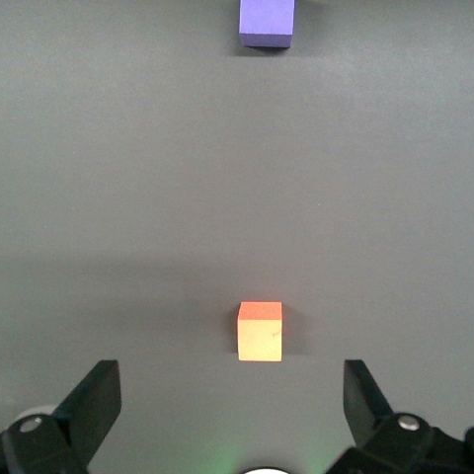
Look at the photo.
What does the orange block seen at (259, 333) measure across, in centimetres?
6.1 cm

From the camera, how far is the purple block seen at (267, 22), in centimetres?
43.6 cm

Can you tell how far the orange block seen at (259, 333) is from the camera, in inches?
20.7 in

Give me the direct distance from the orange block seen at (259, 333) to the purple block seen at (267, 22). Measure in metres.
0.389 m

